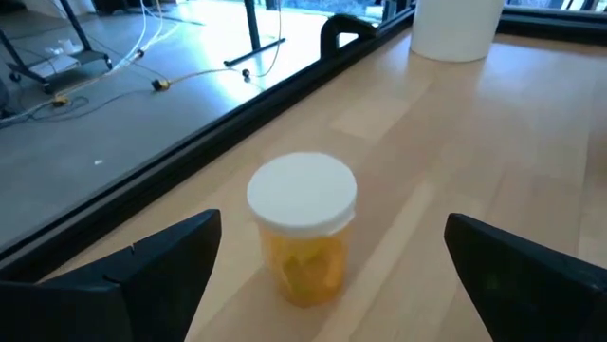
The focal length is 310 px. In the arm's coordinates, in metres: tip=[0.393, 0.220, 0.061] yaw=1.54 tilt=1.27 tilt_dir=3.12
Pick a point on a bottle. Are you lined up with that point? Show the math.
Bottle: pixel (302, 233)
Spot straight below the gripper: (331, 321)
Gap right in the image ≈ -0.012 m
Gap up in the image ≈ 0.003 m
Image right, in the arm's axes = (cos(yaw), sin(yaw)) = (cos(1.54), sin(1.54)) = (0.031, 1.000)
Image up, in the arm's axes = (-sin(yaw), cos(yaw)) = (-1.000, 0.031)
Move = gap right × image right + gap up × image up = -0.012 × (0.031, 1.000) + 0.003 × (-1.000, 0.031) = (-0.003, -0.012) m
Goal = tip + move = (0.393, 0.220) + (-0.003, -0.012) = (0.390, 0.208) m
Distance to move = √((-0.003)² + (-0.012)²) = 0.012 m
Lined up (within 0.02 m)? 0.012 < 0.02, so yes
